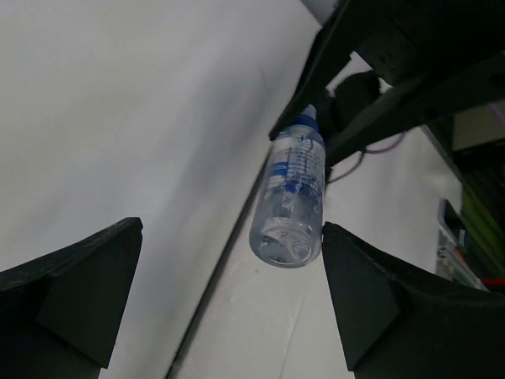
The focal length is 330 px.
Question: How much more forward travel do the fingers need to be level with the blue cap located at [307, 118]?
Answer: 8.7 cm ahead.

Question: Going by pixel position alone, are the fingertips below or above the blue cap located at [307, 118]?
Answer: The fingertips appear below the blue cap located at [307, 118] in the image.

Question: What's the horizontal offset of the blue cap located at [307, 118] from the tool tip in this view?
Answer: It's 4.6 cm right.

